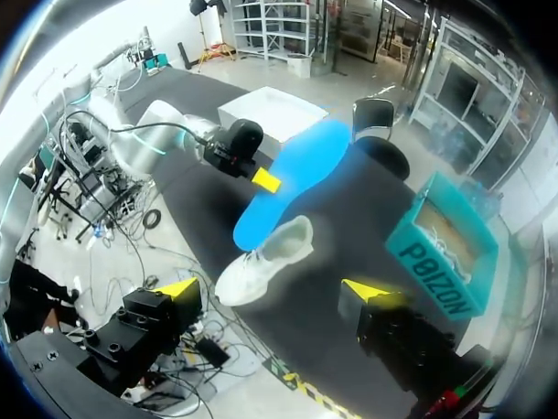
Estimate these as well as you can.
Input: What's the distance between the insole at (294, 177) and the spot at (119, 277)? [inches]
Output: 69.4 inches
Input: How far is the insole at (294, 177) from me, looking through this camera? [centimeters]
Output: 28.8 centimeters
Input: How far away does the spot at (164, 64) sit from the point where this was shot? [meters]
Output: 1.720 meters
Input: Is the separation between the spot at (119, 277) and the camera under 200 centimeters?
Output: Yes
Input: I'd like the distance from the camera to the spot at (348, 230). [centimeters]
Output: 54.4 centimeters
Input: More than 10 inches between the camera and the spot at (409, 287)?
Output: Yes
